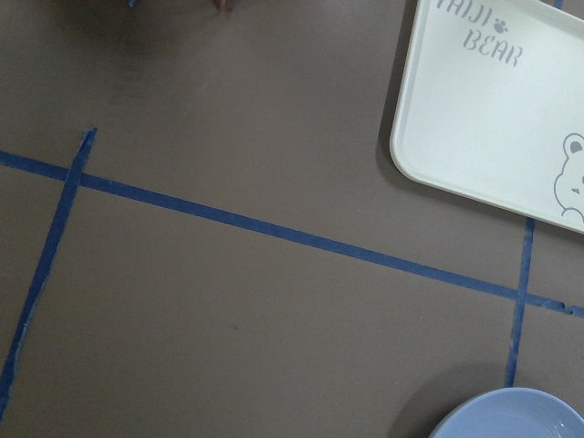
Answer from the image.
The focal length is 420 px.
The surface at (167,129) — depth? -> 33.9 cm.
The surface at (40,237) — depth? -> 30.9 cm.
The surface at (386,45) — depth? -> 39.3 cm.
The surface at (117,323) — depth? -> 31.4 cm.
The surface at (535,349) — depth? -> 39.4 cm.
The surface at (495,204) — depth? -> 39.5 cm.
